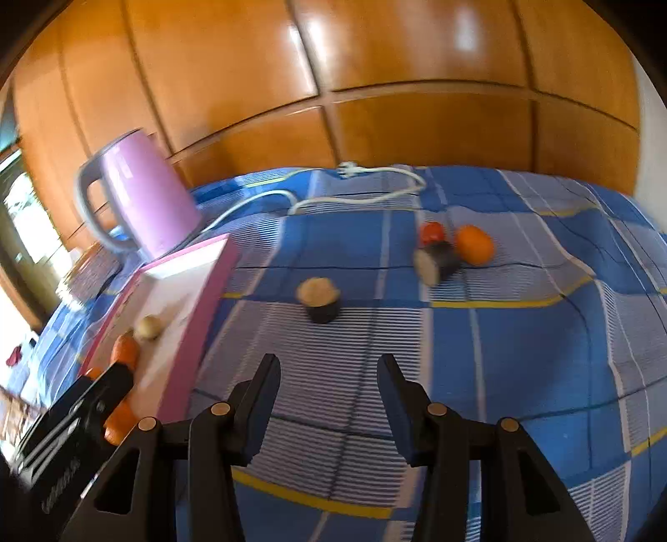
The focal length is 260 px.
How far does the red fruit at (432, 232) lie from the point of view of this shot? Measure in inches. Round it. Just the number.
9
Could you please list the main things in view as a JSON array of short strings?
["pink kettle", "white cable", "pink-edged box", "plaid tablecloth", "orange and red round items", "small dark cylindrical objects with tan ends", "black gripper fingers", "curved wooden panels"]
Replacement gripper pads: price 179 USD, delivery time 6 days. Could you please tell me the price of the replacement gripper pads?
The replacement gripper pads cost 179 USD.
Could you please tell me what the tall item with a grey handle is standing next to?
A shallow pink-edged box
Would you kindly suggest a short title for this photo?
Robot Gripper Over a Tabletop
